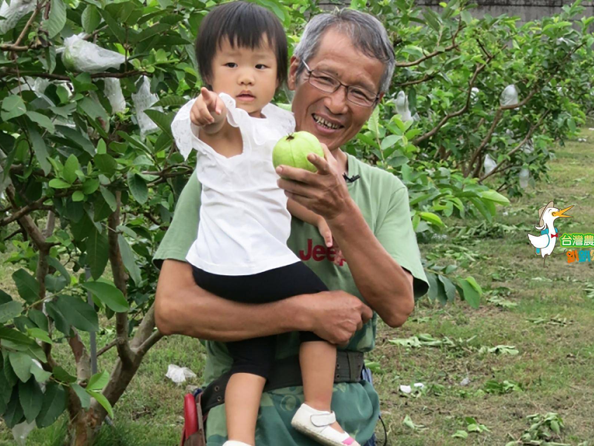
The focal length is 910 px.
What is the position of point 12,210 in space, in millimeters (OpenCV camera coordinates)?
(-931, -39, 2969)

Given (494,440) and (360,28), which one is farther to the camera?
(494,440)

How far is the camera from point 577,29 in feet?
45.2

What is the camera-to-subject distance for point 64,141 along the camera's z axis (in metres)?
2.38

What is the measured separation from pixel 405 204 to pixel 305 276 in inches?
13.3

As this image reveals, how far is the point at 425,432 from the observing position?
411 cm

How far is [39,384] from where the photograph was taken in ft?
8.22

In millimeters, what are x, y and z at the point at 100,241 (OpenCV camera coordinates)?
(-540, 52, 2499)

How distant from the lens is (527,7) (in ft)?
47.1

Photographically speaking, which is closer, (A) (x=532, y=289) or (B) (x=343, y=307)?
(B) (x=343, y=307)

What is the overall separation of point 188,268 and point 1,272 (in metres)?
4.66

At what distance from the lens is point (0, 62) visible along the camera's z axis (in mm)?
2129

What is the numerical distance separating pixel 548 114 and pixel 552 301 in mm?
2344

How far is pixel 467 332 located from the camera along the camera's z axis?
5.38 m

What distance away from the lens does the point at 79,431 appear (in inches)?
131

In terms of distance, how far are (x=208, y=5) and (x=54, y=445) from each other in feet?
6.41

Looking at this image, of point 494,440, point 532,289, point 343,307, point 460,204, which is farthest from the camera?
point 532,289

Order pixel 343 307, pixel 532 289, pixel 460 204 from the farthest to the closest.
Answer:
pixel 532 289
pixel 460 204
pixel 343 307

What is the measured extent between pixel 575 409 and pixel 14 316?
2.94 meters

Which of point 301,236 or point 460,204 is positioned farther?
point 460,204

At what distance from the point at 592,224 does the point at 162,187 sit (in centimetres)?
584

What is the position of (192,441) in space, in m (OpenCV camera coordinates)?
(-0.22, 0.46, 1.93)

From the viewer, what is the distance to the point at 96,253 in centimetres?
250
